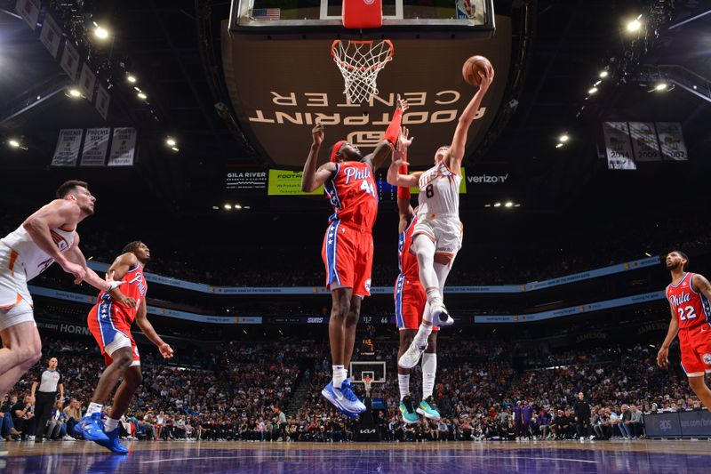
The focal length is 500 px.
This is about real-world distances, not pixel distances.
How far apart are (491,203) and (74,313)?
24.4 metres

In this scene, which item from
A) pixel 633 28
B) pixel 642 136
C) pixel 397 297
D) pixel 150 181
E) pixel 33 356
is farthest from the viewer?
pixel 150 181

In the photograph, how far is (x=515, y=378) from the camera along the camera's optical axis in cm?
2833

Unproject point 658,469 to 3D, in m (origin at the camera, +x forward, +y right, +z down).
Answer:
(3.23, 1.97, 1.52)

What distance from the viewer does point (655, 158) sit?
720 inches

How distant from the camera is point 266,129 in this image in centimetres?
1355

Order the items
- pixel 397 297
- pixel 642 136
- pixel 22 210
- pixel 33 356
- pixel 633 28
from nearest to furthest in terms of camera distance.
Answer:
pixel 33 356 < pixel 397 297 < pixel 633 28 < pixel 642 136 < pixel 22 210

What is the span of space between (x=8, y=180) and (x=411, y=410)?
28.0 metres

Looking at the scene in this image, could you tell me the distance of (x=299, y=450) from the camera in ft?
23.5

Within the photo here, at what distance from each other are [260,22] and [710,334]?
7121 millimetres

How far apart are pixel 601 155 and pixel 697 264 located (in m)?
13.4

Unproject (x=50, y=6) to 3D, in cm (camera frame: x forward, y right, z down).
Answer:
(1302, -802, -604)

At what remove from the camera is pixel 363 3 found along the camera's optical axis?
6.62 metres

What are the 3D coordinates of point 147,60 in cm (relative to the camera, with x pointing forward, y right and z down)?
(1756, -738, -623)

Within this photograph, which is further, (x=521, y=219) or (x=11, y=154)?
(x=521, y=219)

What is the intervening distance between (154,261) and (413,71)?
82.8 ft

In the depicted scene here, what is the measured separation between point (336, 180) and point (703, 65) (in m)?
18.2

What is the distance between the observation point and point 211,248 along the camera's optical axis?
1407 inches

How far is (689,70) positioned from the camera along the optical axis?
1659cm

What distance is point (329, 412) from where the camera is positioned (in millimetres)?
23125

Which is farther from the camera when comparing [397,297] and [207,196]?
[207,196]

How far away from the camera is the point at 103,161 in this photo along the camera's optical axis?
1919 centimetres

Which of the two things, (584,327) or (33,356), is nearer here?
(33,356)
